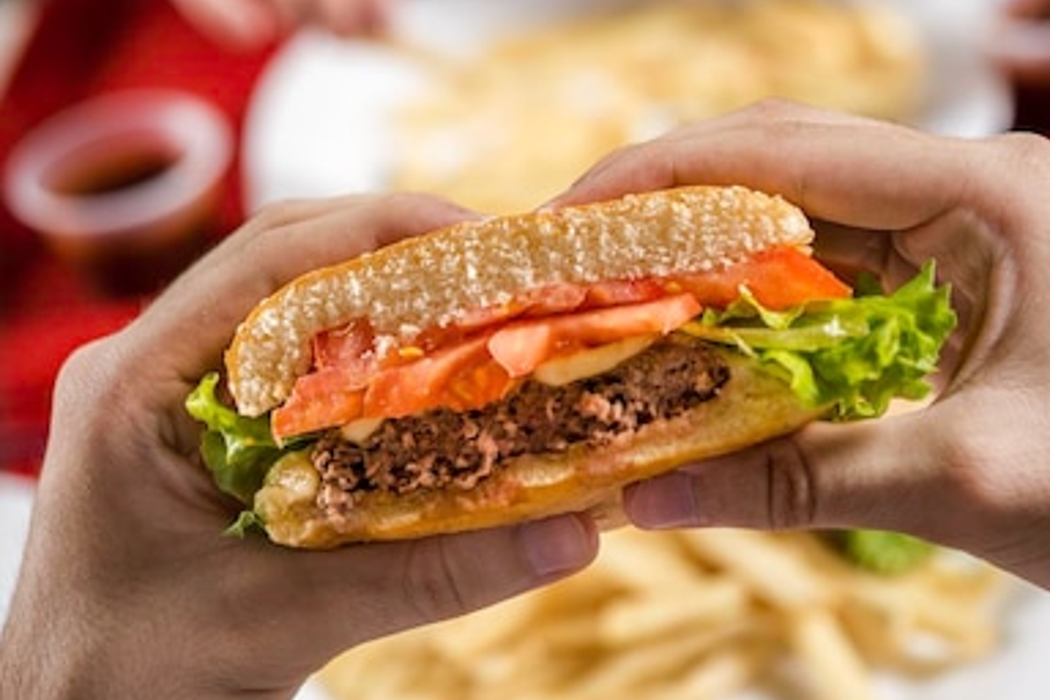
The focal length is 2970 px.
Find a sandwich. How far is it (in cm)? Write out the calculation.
Location: (545, 362)
Edge pixels: (206, 433), (944, 291)
Size in pixels = √((944 - 206)² + (433 - 291)²) = 752 px
Real size ≈ 14.7 cm
Depth = focal length · real size / size in pixels = 2970 · 14.7 / 752 = 58.1 cm
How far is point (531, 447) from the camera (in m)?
0.601
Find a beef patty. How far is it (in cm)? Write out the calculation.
Location: (520, 425)
Edge pixels: (324, 479), (723, 365)
Size in pixels = √((723 - 324)² + (479 - 365)²) = 415 px
Real size ≈ 8.4 cm
Depth = focal length · real size / size in pixels = 2970 · 8.4 / 415 = 60.1 cm
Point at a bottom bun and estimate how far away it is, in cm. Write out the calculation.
Location: (534, 474)
Edge pixels: (272, 534), (813, 414)
Size in pixels = √((813 - 272)² + (534 - 414)²) = 554 px
Real size ≈ 11.0 cm
Depth = focal length · real size / size in pixels = 2970 · 11.0 / 554 = 59.0 cm
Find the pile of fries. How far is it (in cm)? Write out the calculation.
Location: (668, 649)
Edge pixels: (340, 698), (996, 600)
Size in pixels = √((996 - 340)² + (698 - 600)²) = 663 px
Real size ≈ 16.8 cm
Depth = focal length · real size / size in pixels = 2970 · 16.8 / 663 = 75.3 cm
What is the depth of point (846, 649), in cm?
75.2
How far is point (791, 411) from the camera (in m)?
0.581
